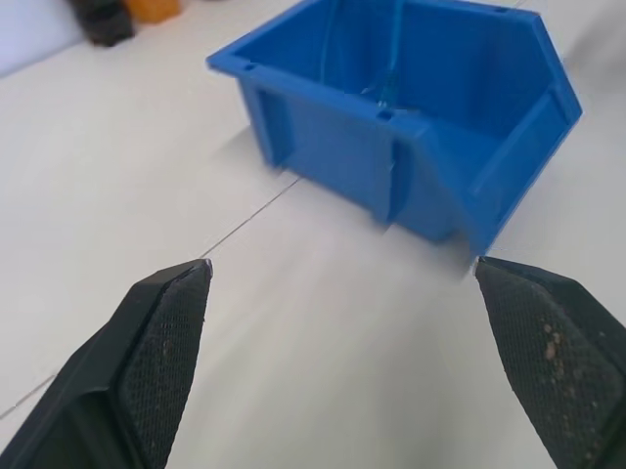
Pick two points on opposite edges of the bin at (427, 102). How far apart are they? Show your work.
Physical size ≈ 18.7 cm
Edge pixels: (271, 21), (545, 163)
Size in the image = √((545 − 271)² + (163 − 21)²) = 309 px
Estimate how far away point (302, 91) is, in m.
0.20
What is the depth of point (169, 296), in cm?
7.6
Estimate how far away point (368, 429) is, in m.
0.17
